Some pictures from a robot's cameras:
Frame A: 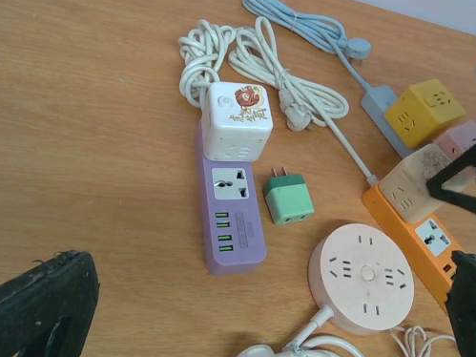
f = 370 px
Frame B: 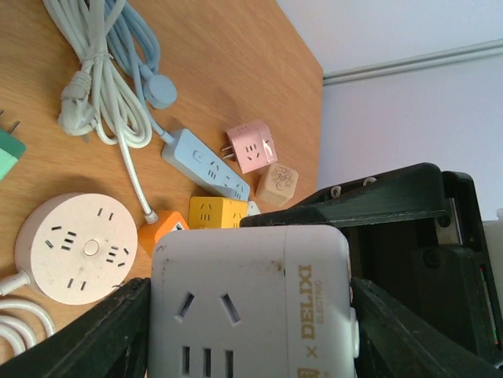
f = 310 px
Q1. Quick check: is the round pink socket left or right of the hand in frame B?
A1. left

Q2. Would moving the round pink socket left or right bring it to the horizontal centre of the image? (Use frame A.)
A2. left

